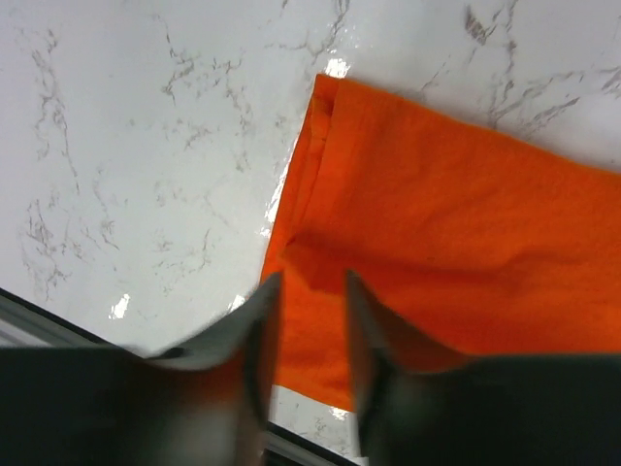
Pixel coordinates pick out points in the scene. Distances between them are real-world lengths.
Q1. Compute the norm of the vector from the spot at 353,251 to the spot at 322,128.
A1. 0.069 m

Q2. Distance of the spot at 581,26 from the lens?
A2. 0.158 m

Q3. the depth at the spot at 352,218?
A3. 0.203 m

Q4. In the actual world, the spot at 4,191 is how far from the spot at 552,368?
A4. 0.318 m

